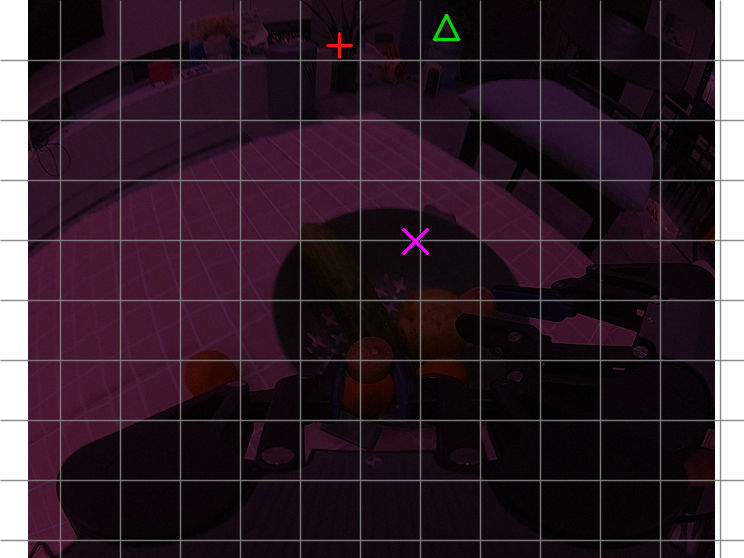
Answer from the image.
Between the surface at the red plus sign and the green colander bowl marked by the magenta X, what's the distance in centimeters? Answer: 187.1
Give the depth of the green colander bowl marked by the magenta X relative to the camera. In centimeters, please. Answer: 30.6
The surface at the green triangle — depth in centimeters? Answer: 168.9
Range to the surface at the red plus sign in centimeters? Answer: 152.0
